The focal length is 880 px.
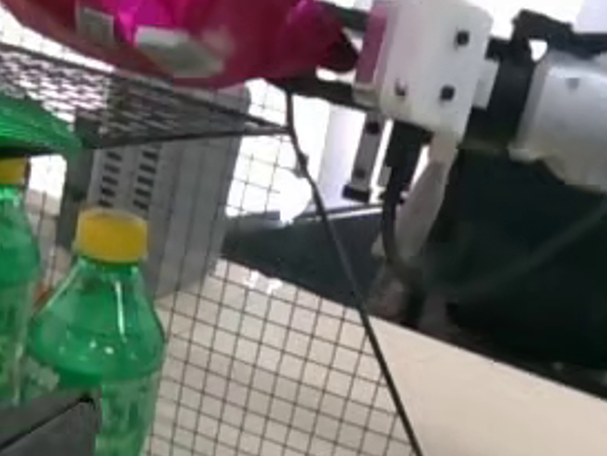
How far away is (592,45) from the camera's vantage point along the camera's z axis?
371 millimetres

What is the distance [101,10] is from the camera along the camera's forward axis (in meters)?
0.288

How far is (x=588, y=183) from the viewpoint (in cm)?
38.3

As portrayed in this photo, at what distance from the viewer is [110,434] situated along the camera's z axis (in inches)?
14.46

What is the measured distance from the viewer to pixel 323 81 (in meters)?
0.370

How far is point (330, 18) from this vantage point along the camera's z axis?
345 millimetres

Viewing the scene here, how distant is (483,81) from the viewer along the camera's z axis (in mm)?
359

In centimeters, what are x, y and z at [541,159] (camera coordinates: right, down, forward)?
(10.3, -2.9, 38.0)

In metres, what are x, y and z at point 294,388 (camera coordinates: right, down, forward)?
(-0.007, 0.114, 0.607)

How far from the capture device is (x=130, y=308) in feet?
1.195

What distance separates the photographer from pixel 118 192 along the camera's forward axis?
66.7 cm

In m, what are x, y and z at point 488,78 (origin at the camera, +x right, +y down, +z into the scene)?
(0.075, -0.060, 0.360)
